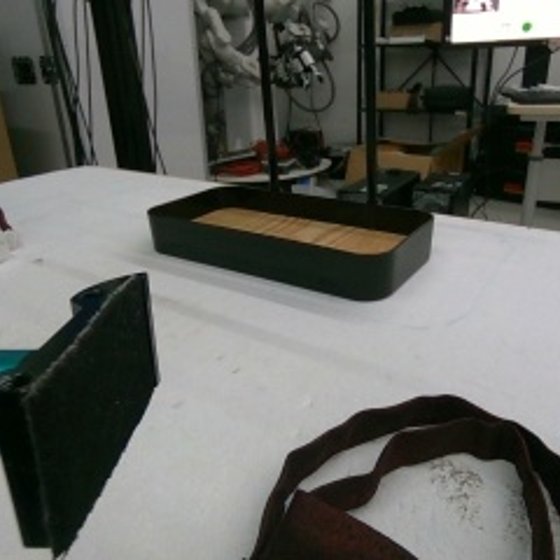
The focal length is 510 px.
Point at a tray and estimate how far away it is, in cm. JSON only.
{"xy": [372, 239], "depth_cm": 36.9}
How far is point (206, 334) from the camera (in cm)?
26.9
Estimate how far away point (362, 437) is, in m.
0.19
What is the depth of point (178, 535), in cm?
15.6
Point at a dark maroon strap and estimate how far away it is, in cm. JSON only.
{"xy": [458, 428], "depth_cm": 18.1}
